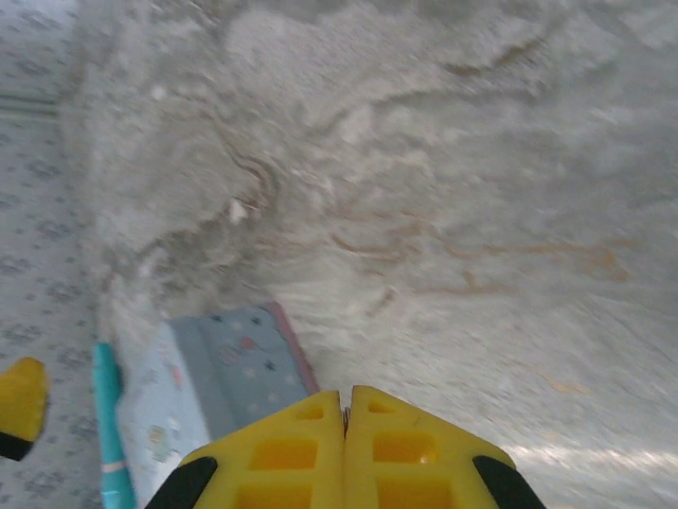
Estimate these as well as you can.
What's the length of the vector from the point at (342, 463) to the point at (280, 38)? In millimeters, please. No need to be exact.
about 253 mm
What's the length of the vector from the point at (425, 444) to the point at (229, 73)? In millimeters, please. No need to be exact.
about 296 mm
What's the length of the vector from the point at (29, 106) to the point at (379, 325)? In millimeters, please. No need to be exact.
about 845 mm
What is the depth value of the point at (338, 378)? In millimeters, please. No need to be exact.
about 243 mm
At what distance from the camera does the point at (229, 73) appear? In millimeters, please. No need to be exact.
about 298 mm
When you look at this photo, can you tell me which of the two, the point at (342, 463) or the point at (280, 38), is positioned farther away from the camera that took it?
the point at (280, 38)
How far away from the viewer does the point at (29, 106) sit? In millimeters, please. No need to be exact.
about 743 mm
